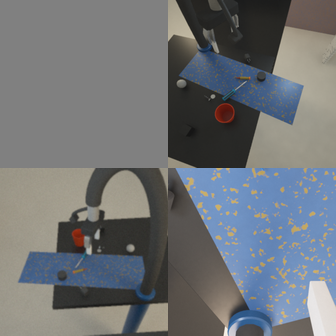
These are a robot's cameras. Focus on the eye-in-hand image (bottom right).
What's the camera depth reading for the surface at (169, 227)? 34.7 cm
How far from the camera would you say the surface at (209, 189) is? 31.5 cm
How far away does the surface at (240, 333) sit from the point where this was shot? 41.1 cm
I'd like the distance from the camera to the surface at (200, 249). 36.6 cm
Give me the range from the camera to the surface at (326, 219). 33.3 cm
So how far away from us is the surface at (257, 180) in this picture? 30.6 cm
